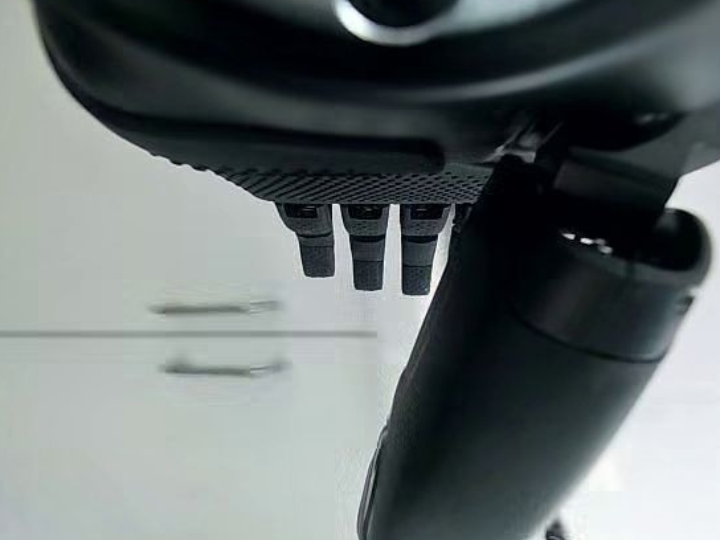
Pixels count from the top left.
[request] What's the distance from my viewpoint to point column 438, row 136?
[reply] 5.7cm
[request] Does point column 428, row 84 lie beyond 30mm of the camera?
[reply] yes
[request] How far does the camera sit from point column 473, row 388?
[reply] 6.1cm
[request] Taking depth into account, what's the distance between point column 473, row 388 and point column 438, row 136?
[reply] 3.9cm
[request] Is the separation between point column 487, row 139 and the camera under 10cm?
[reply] yes
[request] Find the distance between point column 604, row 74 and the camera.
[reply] 4.4cm
